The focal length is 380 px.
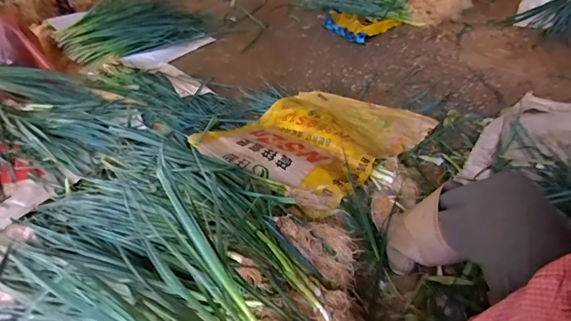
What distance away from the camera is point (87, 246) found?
89.2 centimetres

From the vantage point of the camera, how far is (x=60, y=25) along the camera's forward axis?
2055 millimetres

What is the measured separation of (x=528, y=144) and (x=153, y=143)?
1150 mm

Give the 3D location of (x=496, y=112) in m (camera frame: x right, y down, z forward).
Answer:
(0.752, -0.170, 1.363)

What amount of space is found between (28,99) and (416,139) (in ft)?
4.93

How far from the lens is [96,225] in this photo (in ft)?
3.08

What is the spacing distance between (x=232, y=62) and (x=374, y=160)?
1176 mm

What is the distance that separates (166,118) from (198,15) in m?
1.25

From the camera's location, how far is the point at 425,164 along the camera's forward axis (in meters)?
1.22

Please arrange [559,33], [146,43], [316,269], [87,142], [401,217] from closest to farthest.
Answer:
[316,269], [401,217], [87,142], [559,33], [146,43]

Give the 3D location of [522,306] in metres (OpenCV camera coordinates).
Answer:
(0.263, 0.162, 0.425)

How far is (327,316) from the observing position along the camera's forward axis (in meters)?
0.72

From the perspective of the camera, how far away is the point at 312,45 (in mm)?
1978

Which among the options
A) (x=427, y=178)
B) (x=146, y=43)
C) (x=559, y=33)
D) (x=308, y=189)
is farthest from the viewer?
(x=146, y=43)

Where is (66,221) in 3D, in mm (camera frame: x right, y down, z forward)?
(-562, 156, 980)

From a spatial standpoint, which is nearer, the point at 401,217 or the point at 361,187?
the point at 401,217

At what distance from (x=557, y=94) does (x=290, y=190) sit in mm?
1104

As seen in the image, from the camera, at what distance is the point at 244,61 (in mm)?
2035

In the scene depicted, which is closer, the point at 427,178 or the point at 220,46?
the point at 427,178

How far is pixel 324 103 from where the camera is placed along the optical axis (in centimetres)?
148.4

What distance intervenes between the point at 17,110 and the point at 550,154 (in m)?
1.88

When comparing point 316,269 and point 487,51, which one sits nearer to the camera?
point 316,269

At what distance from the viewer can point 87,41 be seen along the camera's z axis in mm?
2037
